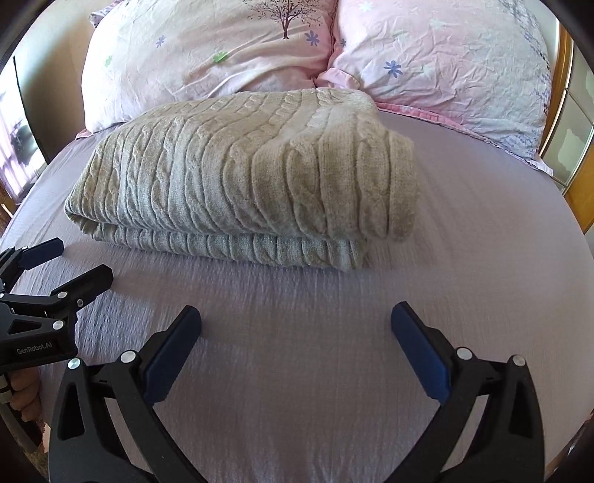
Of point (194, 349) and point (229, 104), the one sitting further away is point (229, 104).
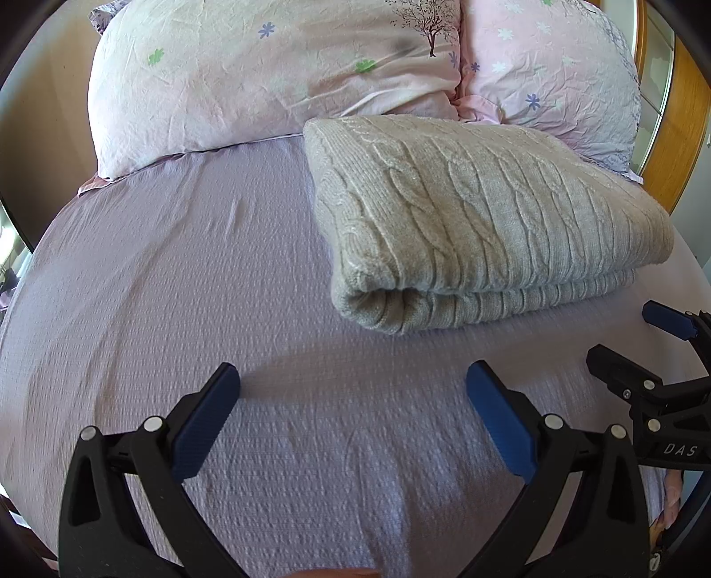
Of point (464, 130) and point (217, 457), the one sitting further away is point (464, 130).
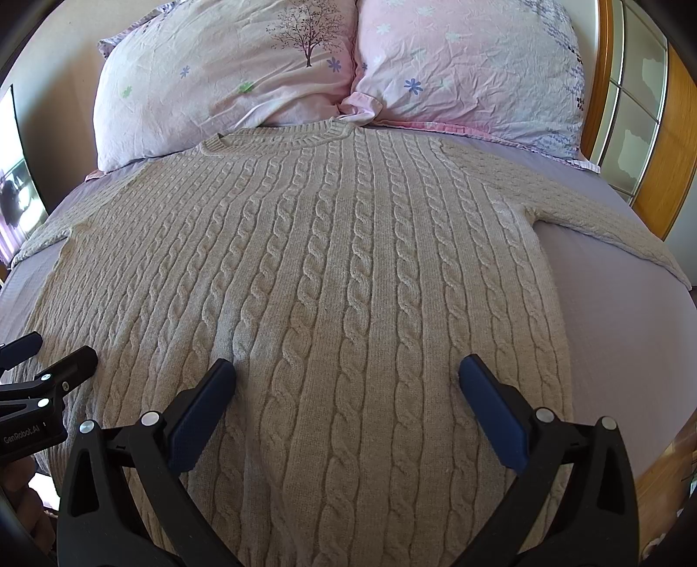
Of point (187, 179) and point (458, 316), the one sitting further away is point (187, 179).
